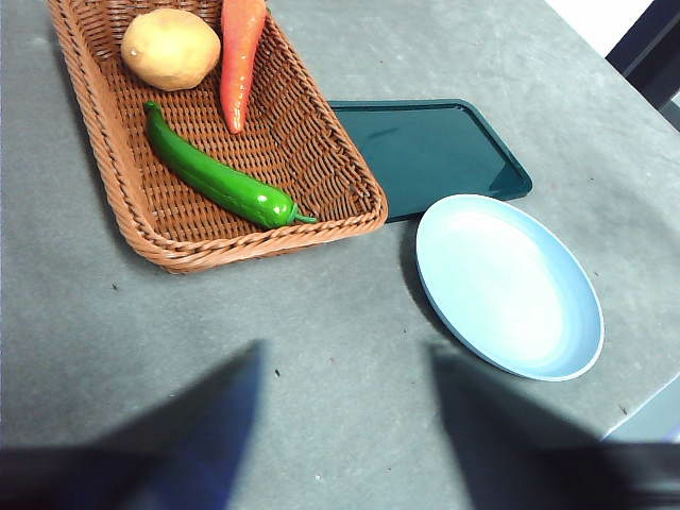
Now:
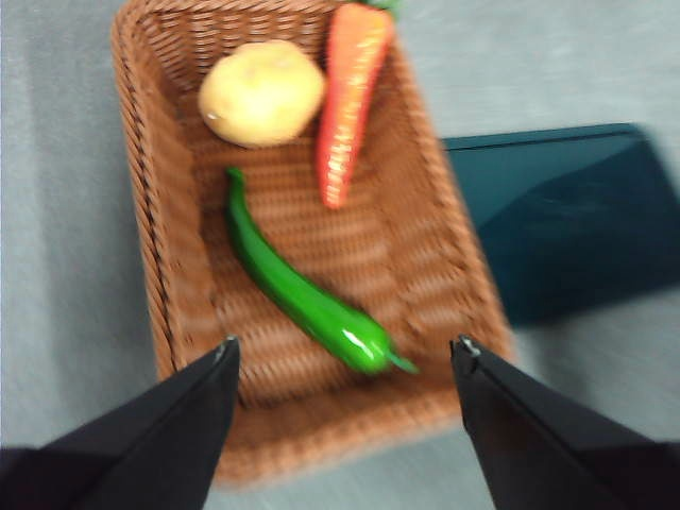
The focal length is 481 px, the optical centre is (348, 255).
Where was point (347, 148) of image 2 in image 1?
[243, 86]
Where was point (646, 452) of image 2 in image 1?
on the gripper
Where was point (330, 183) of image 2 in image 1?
[234, 112]
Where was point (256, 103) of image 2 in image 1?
[168, 45]
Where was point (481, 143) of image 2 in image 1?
[350, 105]
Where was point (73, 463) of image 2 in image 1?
on the gripper
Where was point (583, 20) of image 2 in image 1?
[414, 40]
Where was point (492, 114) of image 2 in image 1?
[355, 90]
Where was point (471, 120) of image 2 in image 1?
[340, 92]
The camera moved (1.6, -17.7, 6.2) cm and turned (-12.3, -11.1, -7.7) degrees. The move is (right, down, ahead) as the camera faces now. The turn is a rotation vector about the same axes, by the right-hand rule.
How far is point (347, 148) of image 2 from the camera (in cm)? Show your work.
Same point in image 1: (243, 86)
Lens distortion: small
Corrected for the turn = (243, 86) rotated by (12.3, 11.1, 7.7) degrees = (365, -44)
Parallax in y = -44 - 148 = -192 px
Pixels from centre = -44 - 255 = -299 px
Depth = (focal length · move down - pixels from centre · move ahead) / parallax = (481 · (-17.7) - (-299) · 6.2) / (-192) = (-8513.7 - (-1853.8)) / (-192) = -6659.9 / (-192) = 34.7 cm
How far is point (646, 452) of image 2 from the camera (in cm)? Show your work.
Same point in image 1: it moves with the camera, so can't triangulate
Depth ≈ 6.2 cm
